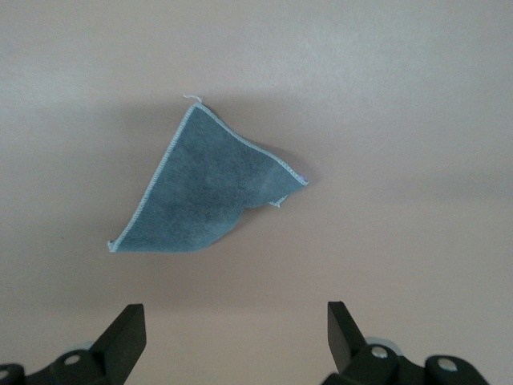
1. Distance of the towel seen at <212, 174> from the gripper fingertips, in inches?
around 8.7 in
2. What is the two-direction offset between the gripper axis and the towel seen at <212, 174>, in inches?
left 1.6 in, up 2.3 in
